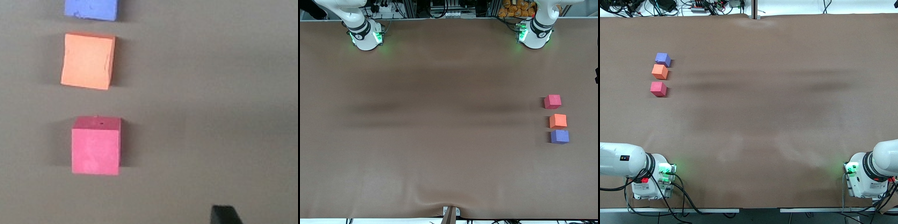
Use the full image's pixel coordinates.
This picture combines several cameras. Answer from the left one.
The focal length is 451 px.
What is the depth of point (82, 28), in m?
0.605
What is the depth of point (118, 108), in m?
0.616
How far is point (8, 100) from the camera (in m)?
0.624
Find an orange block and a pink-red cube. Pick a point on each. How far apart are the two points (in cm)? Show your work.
Orange block: pixel (88, 61), depth ≈ 54.9 cm
Pink-red cube: pixel (94, 146), depth ≈ 56.5 cm
Offset across the image ≈ 10.6 cm
Depth offset = 56.5 - 54.9 = 1.6 cm
Total distance = √(offset across the image² + depth offset²) = √(10.6² + 1.6²) = 10.7 cm
